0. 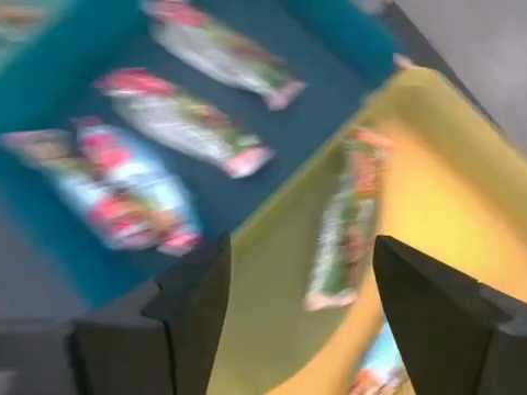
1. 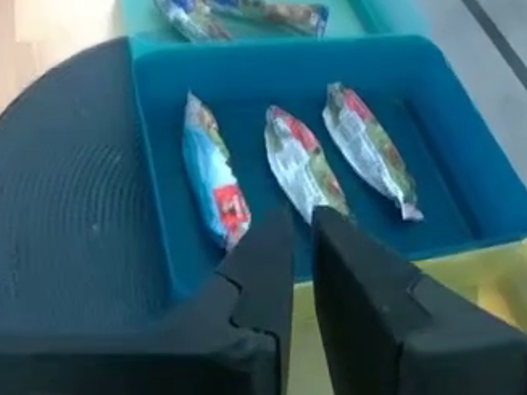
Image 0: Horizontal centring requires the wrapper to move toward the right.
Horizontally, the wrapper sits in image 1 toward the right.
